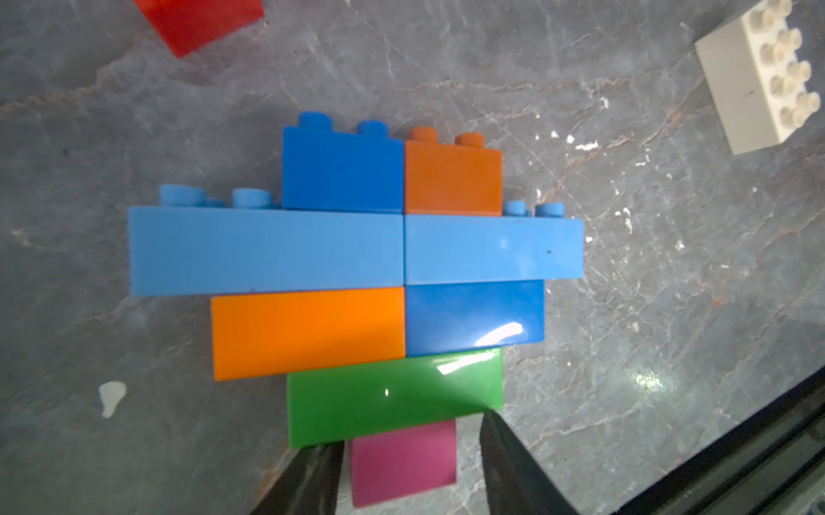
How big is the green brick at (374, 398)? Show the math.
Actual span ≈ 6.2 cm
Opposite edges: (288, 411), (503, 380)
Span in pixels = sqrt((503 - 288)^2 + (411 - 380)^2) = 217 px
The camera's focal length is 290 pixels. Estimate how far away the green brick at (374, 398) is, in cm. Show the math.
Depth = focal length * actual span / span in pixels = 290 * 6.2 / 217 = 8.3 cm
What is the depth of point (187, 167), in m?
0.09
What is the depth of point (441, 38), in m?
0.12
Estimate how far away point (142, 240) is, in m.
0.06
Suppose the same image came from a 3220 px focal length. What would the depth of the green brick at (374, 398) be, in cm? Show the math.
Depth = focal length * actual span / span in pixels = 3220 * 6.2 / 217 = 92.0 cm
